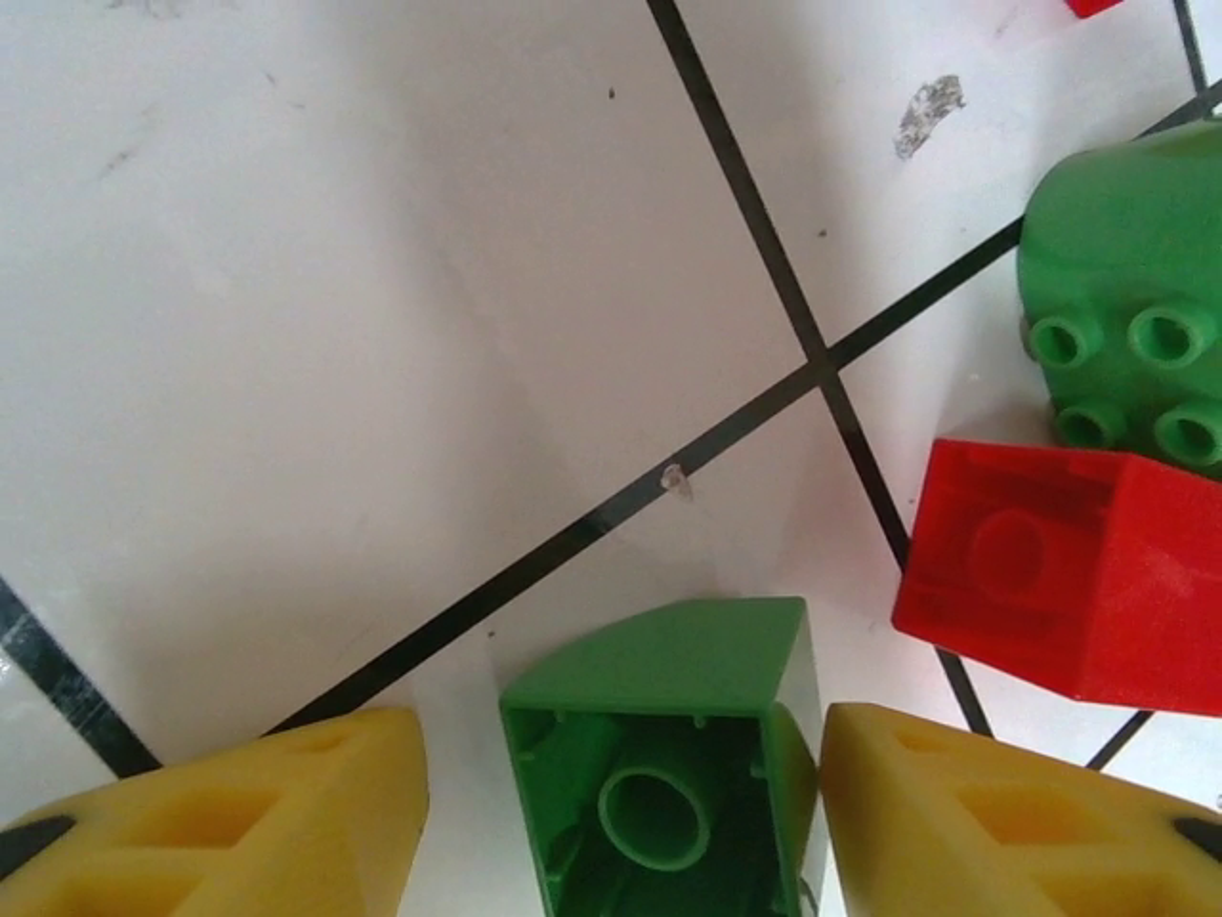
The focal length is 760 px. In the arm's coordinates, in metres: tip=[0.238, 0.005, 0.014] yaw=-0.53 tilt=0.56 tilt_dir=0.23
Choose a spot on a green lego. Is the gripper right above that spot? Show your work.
Green lego: at (663, 765)
Where the gripper would land: (618, 738)
Offset right in the picture ≈ 0.000 m
Offset up in the picture ≈ 0.002 m
Picture right, in the arm's axes = (cos(yaw), sin(yaw)) = (cos(-0.53), sin(-0.53)) = (0.863, -0.506)
Picture up, in the arm's axes = (-sin(yaw), cos(yaw)) = (0.506, 0.863)
Move = offset right * picture right + offset up * picture up = 0.000 * (0.863, -0.506) + 0.002 * (0.506, 0.863) = (0.001, 0.002) m
Goal = tip + move = (0.238, 0.005) + (0.001, 0.002) = (0.239, 0.007) m
Distance to move = sqrt(0.001^2 + 0.002^2) = 0.002 m
Lined up (within 0.02 m)? 0.002 < 0.02, so yes
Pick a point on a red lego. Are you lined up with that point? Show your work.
Red lego: at (1066, 564)
Where the gripper would land: (618, 738)
Offset right in the picture ≈ 0.055 m
Offset up in the picture ≈ 0.021 m
Picture right, in the arm's axes = (cos(yaw), sin(yaw)) = (cos(-0.53), sin(-0.53)) = (0.863, -0.506)
Picture up, in the arm's axes = (-sin(yaw), cos(yaw)) = (0.506, 0.863)
Move = offset right * picture right + offset up * picture up = 0.055 * (0.863, -0.506) + 0.021 * (0.506, 0.863) = (0.058, -0.010) m
Goal = tip + move = (0.238, 0.005) + (0.058, -0.010) = (0.296, -0.005) m
Distance to move = sqrt(0.058^2 + (-0.010)^2) = 0.059 m
Lined up (within 0.02 m)? 0.059 >= 0.02, so no
